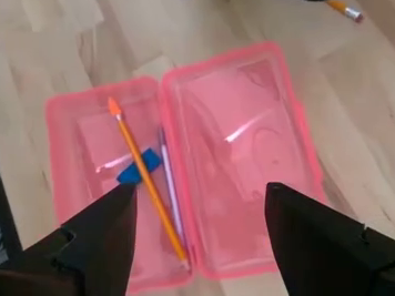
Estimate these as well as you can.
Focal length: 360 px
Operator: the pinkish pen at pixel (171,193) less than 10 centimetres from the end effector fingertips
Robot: No.
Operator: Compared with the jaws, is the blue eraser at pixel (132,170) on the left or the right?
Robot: Left for the blue eraser at pixel (132,170).
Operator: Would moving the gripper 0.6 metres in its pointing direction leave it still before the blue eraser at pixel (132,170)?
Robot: No.
